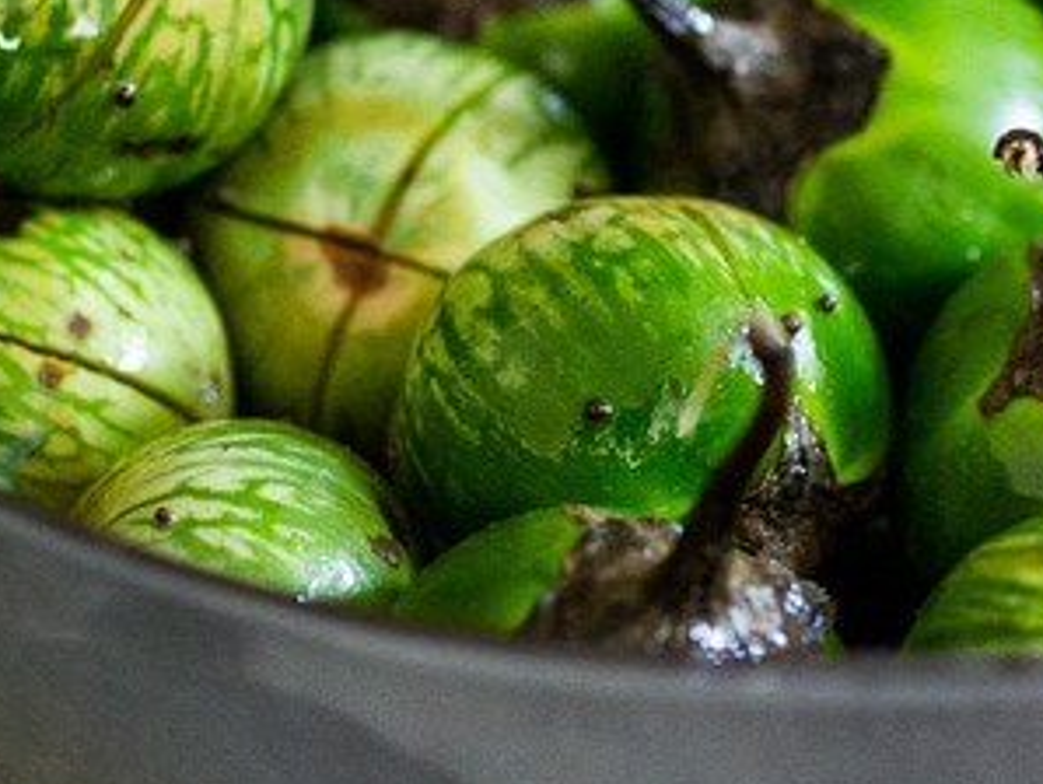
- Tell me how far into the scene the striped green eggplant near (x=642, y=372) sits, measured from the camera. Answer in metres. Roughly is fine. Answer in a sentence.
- From where the picture was taken, the striped green eggplant near (x=642, y=372) is about 0.42 metres away.
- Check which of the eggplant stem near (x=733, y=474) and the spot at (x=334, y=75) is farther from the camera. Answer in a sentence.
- For the eggplant stem near (x=733, y=474) versus the spot at (x=334, y=75), the deeper object is the spot at (x=334, y=75).
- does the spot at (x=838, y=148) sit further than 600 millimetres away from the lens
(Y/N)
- N.
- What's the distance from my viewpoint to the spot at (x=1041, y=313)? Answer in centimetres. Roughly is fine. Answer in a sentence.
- The spot at (x=1041, y=313) appears at a camera distance of 44 centimetres.
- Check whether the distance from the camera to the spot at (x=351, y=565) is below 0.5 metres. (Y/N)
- Y.
